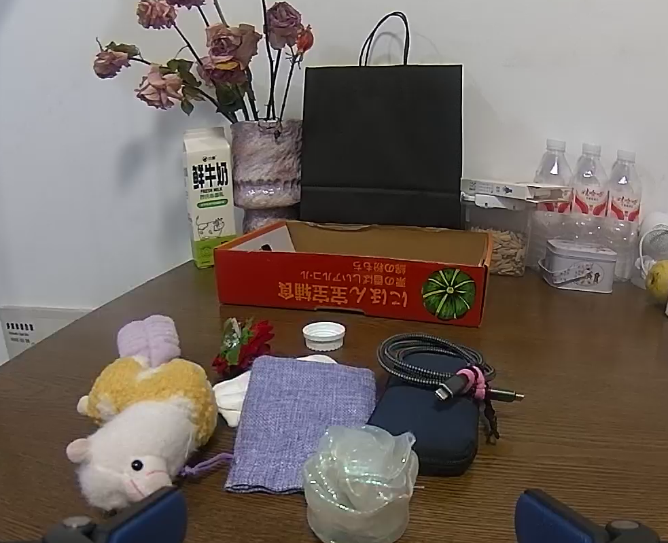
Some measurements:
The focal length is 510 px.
Can you see whether the spot at [496, 424] or the white bottle cap is farther from the camera?
Answer: the white bottle cap
The tin — depth?
Answer: 69.0 cm
Check whether the camera can see a purple cloth pouch. Yes or no?
Answer: yes
I'd like to know which is nearer the camera: the spot at [285, 145] or the spot at [186, 488].
Answer: the spot at [186, 488]
